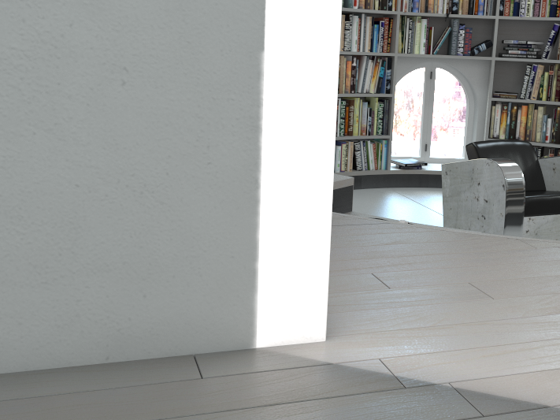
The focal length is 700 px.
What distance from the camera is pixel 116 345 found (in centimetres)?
144

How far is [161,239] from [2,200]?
11.9 inches

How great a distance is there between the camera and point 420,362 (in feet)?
4.85

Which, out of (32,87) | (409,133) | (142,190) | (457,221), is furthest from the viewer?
(409,133)

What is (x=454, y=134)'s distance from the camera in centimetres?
3332

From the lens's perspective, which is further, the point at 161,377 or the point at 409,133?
the point at 409,133

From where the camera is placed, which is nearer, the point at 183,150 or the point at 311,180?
the point at 183,150

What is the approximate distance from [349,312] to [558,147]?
17.2ft

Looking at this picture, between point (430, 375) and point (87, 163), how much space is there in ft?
2.62

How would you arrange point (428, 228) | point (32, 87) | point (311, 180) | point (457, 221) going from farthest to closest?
1. point (457, 221)
2. point (428, 228)
3. point (311, 180)
4. point (32, 87)

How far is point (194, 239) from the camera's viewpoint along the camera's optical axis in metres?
1.43

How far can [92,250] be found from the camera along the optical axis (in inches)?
54.5

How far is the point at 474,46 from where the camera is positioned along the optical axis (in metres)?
6.57

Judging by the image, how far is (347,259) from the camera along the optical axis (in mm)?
2159

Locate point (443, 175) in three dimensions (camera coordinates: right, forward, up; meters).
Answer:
(1.16, 4.90, 0.25)

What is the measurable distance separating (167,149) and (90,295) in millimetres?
325

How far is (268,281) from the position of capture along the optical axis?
4.93ft

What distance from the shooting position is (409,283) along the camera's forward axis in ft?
6.44

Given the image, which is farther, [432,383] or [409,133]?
[409,133]

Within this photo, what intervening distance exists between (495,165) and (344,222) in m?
2.11

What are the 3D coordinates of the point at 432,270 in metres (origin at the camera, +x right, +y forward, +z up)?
(0.46, 2.08, -0.18)

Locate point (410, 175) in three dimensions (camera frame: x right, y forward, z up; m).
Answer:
(1.27, 6.71, 0.34)

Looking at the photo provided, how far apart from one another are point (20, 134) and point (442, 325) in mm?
1031
